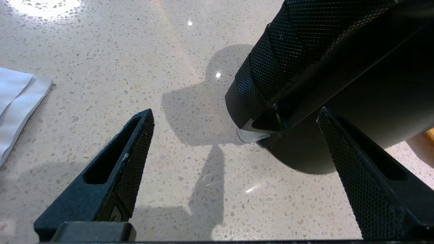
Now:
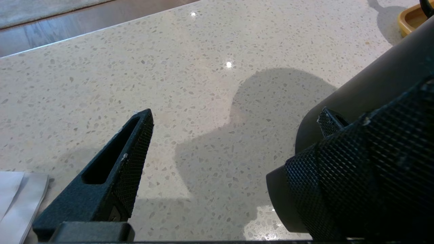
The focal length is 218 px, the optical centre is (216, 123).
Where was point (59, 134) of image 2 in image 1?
[64, 55]
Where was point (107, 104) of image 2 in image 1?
[106, 42]
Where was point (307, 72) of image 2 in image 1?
hidden
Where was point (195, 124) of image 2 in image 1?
[173, 67]
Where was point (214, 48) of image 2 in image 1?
[196, 20]
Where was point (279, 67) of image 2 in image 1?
[245, 41]
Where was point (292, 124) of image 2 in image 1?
hidden
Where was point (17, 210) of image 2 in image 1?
[26, 97]
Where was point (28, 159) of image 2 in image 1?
[37, 67]
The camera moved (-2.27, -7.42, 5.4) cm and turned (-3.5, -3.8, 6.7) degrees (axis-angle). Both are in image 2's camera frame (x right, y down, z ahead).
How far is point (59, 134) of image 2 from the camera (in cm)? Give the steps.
Same point in image 1: (64, 55)
Lens distortion: small
Without the rotation = (64, 55) rotated by (3.5, 3.8, -6.7) degrees = (75, 61)
Parallax in y = 61 - 134 = -73 px
Pixels from centre = 61 - 123 = -62 px
Depth = (focal length * move down - pixels from centre * move ahead) / parallax = (218 * (-7.42) - (-62) * 5.4) / (-73) = (-1617.56 - (-334.8)) / (-73) = -1282.76 / (-73) = 17.6 cm
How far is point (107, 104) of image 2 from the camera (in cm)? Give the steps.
Same point in image 1: (106, 42)
Lens distortion: small
Without the rotation = (106, 42) rotated by (3.5, 3.8, -6.7) degrees = (112, 42)
Parallax in y = 42 - 104 = -62 px
Pixels from centre = 42 - 123 = -81 px
Depth = (focal length * move down - pixels from centre * move ahead) / parallax = (218 * (-7.42) - (-81) * 5.4) / (-62) = (-1617.56 - (-437.4)) / (-62) = -1180.16 / (-62) = 19.0 cm
